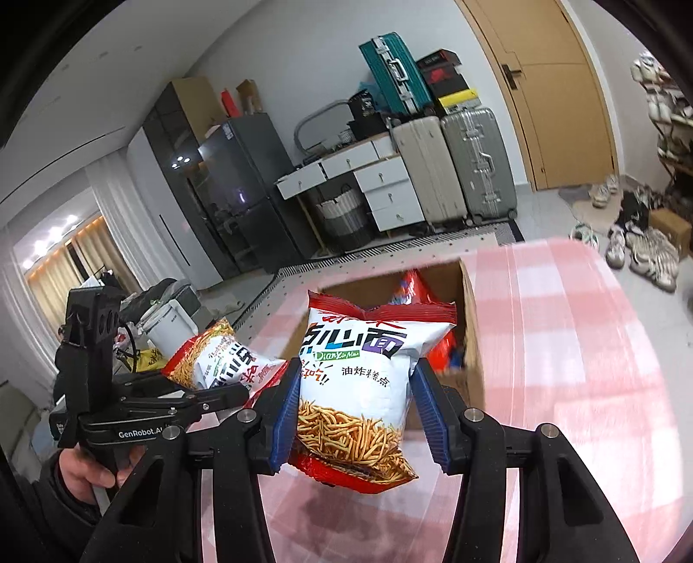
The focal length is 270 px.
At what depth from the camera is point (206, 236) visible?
263.2cm

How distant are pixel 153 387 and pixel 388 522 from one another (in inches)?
9.20

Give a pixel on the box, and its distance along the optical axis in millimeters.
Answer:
(471, 332), 198 millimeters

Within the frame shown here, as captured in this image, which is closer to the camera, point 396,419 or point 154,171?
point 396,419

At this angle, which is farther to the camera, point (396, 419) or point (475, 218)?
point (475, 218)

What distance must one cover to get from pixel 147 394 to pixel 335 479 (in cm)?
17.1

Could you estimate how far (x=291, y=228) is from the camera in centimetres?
222.0

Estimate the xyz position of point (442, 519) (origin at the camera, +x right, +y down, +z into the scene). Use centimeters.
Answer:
(7.1, 18.6, 16.0)

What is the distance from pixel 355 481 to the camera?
0.298ft

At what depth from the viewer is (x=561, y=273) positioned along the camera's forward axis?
0.326 m

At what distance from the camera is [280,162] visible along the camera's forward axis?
215.7cm

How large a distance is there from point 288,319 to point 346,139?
1.857m

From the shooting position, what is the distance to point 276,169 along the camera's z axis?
2122mm

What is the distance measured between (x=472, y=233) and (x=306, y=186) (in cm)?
129.1

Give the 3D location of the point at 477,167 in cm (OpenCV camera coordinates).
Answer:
(80.7, -89.9, 150.5)

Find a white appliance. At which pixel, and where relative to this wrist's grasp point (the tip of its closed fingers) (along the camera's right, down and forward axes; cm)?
(169,325), offset (-61.7, 4.5, 57.6)

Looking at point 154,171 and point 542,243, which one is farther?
point 154,171

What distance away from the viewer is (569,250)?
14.00 inches

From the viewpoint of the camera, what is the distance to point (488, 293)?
372 mm
